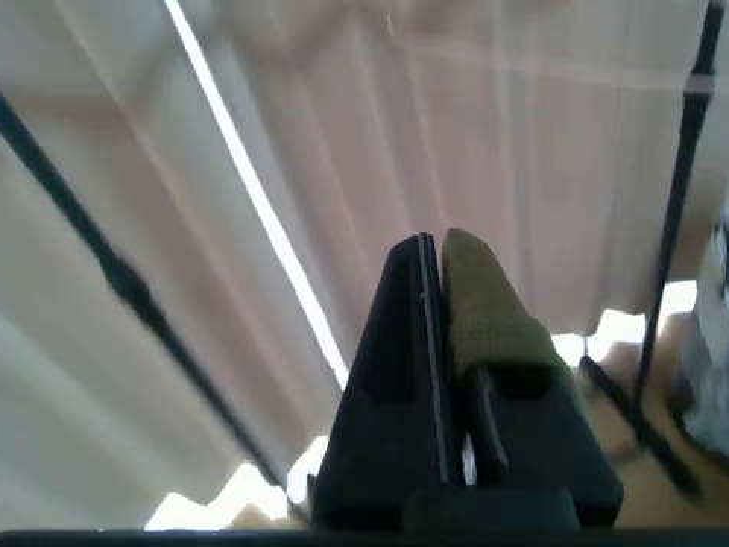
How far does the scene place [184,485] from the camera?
103.5 centimetres

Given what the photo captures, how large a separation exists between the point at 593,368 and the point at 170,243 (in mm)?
945

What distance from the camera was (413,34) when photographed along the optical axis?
60.0 centimetres

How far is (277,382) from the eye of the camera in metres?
0.924

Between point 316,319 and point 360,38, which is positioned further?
point 316,319

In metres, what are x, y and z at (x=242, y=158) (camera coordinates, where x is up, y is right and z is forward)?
(0.144, -0.152, 0.632)

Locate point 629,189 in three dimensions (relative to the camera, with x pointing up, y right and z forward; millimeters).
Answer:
(158, 494, 881)

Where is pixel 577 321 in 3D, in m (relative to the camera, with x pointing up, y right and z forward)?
(-0.109, 0.487, 1.089)

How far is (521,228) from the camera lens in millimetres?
855

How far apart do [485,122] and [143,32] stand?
440 mm

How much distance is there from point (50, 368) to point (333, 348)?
428 mm

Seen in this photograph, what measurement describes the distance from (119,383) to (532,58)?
800 millimetres

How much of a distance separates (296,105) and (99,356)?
1.587 ft

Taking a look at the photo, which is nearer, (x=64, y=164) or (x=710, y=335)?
(x=64, y=164)

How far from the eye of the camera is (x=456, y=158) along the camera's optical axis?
728 mm

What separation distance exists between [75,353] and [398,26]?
643 millimetres

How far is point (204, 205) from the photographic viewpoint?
0.658 m

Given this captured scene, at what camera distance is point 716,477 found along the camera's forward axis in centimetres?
92.0

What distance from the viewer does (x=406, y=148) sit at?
693 mm

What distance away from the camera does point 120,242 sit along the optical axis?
0.664 m

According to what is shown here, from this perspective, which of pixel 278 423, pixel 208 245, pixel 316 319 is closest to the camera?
pixel 208 245

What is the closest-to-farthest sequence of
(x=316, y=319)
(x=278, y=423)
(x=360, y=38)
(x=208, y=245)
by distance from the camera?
1. (x=360, y=38)
2. (x=208, y=245)
3. (x=316, y=319)
4. (x=278, y=423)
